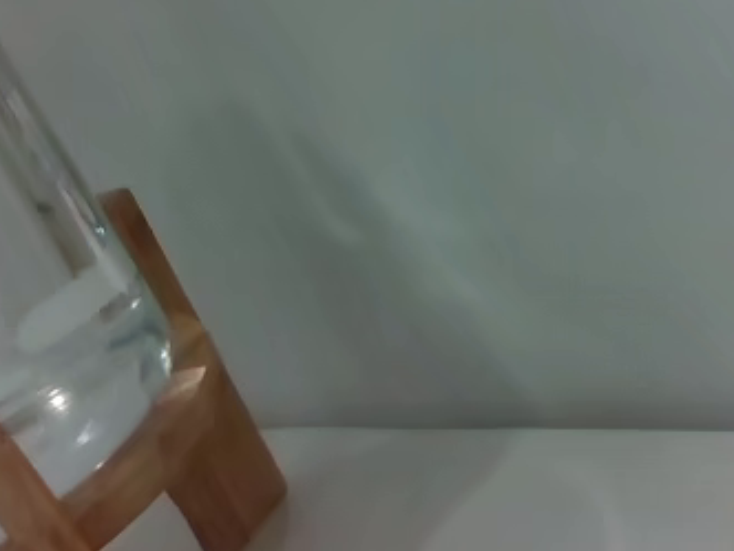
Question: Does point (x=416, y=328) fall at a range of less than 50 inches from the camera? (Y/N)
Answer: Y

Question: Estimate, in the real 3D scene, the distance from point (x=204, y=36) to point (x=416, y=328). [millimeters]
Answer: 137 millimeters

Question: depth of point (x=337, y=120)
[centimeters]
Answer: 47.8 centimeters

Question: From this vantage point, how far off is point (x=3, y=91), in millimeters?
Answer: 391 millimeters

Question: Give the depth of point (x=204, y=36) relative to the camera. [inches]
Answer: 19.3 inches

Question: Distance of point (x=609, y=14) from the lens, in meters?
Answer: 0.391 meters

